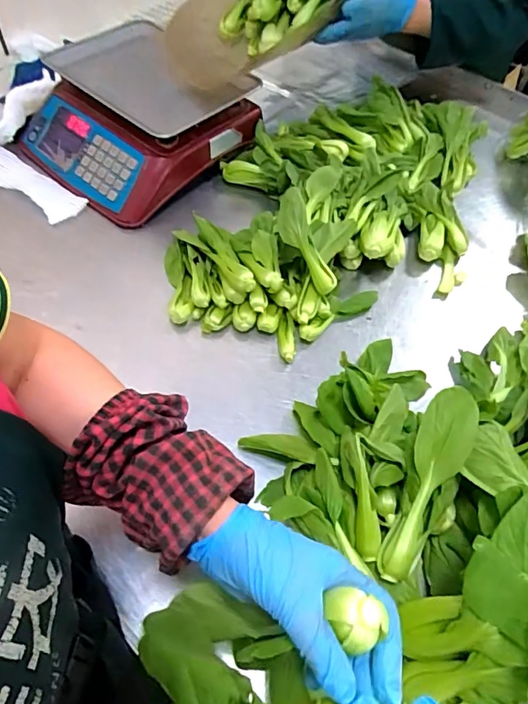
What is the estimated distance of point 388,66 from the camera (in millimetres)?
1151

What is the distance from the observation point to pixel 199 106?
0.865 m

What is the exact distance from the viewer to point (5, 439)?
258mm

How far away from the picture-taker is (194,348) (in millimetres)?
700

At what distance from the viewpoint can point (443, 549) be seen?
0.502m

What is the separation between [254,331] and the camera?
713mm

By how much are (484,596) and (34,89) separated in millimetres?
1051

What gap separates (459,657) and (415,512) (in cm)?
12.7

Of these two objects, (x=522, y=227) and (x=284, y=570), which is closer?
(x=284, y=570)

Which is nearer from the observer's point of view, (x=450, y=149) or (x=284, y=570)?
(x=284, y=570)

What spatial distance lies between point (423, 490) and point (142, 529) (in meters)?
0.287

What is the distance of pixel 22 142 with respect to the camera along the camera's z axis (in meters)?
0.876

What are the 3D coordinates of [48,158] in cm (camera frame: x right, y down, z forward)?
(-38.4, -34.3, 85.3)

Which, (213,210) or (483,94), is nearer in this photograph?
(213,210)

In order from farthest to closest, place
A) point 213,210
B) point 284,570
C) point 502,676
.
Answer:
point 213,210, point 502,676, point 284,570

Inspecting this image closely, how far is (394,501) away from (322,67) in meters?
0.940

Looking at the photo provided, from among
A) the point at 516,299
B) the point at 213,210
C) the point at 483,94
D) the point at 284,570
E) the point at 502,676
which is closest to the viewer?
the point at 284,570

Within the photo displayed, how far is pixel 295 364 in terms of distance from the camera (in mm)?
683

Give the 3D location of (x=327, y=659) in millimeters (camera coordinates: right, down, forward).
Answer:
(37, 184, 286)

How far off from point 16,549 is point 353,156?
81.7cm

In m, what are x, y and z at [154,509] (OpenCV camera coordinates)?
(-0.078, 0.112, 0.337)

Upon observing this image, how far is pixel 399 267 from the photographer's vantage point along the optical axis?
0.780 m

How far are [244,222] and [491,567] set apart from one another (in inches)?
25.09
